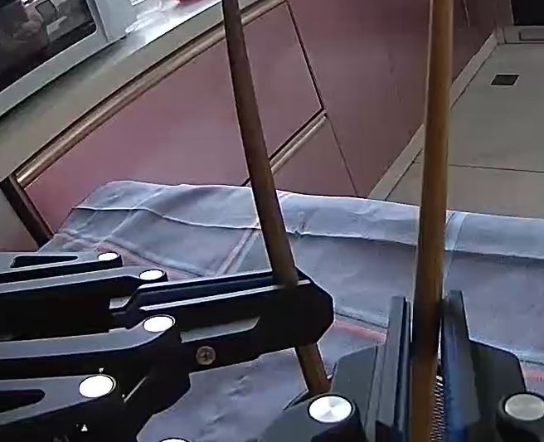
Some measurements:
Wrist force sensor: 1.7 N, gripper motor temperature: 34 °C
Please report the distance between the lens and the point seen at (436, 144). Tell me briefly.
Answer: Estimated at 11.4 centimeters.
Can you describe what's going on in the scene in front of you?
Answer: Two thin brown sticks stand upright among black gripper parts, above a grey-blue cloth with faint stripes. Behind the cloth are reddish cabinets with a pale countertop along the left, and a light tiled floor on the right.
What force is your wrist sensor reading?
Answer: My wrist sensor is reading 1.7 N.
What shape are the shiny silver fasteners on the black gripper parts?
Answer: Round, like small discs
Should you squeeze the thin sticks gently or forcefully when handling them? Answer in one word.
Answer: Gently
farther from camera: the point at (485, 88) or the point at (257, 72)? Answer in a sentence.
Answer: I'd go with the point at (485, 88).
